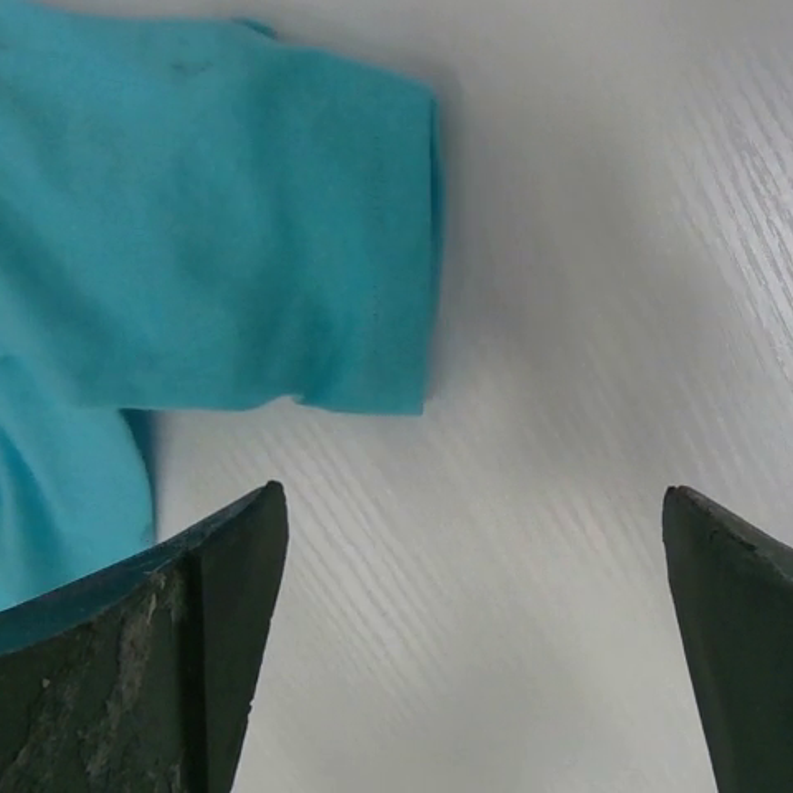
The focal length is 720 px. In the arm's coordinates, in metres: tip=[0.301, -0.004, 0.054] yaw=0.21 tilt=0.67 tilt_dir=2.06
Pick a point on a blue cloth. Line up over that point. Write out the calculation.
Blue cloth: at (114, 202)
Spot straight below the gripper: (508, 446)
Error right in the picture: about -0.087 m
Error up in the picture: about 0.061 m
Picture right, in the arm's axes = (cos(yaw), sin(yaw)) = (cos(0.21), sin(0.21)) = (0.978, 0.208)
Picture up, in the arm's axes = (-sin(yaw), cos(yaw)) = (-0.208, 0.978)
Move = error right * picture right + error up * picture up = -0.087 * (0.978, 0.208) + 0.061 * (-0.208, 0.978) = (-0.098, 0.042) m
Goal = tip + move = (0.301, -0.004) + (-0.098, 0.042) = (0.203, 0.038) m
Distance to move = sqrt((-0.098)^2 + 0.042^2) = 0.107 m
Lined up already (within 0.02 m)? 0.107 >= 0.02, so no
